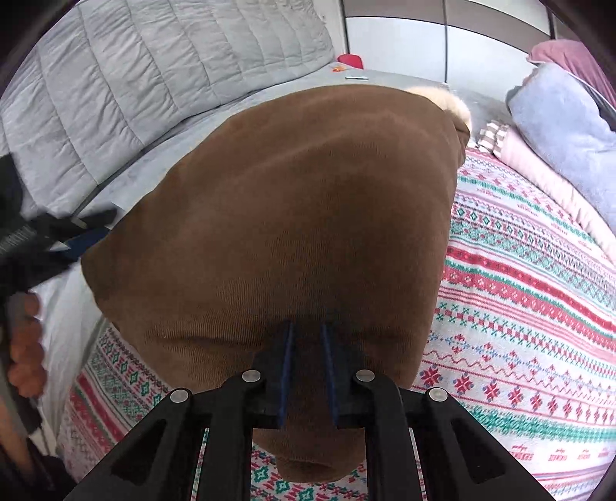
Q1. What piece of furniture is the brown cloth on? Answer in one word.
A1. Bed

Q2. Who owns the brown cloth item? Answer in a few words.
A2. Can't tell from the photo.

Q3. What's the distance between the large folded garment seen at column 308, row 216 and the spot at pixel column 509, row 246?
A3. 23 cm

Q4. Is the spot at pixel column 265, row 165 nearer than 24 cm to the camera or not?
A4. yep

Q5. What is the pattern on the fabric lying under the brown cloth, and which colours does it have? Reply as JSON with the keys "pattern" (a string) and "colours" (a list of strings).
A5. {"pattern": "rows of small decorative motifs in stripes", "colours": ["white", "red", "green"]}

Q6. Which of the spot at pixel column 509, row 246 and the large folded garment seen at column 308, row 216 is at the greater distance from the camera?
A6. the spot at pixel column 509, row 246

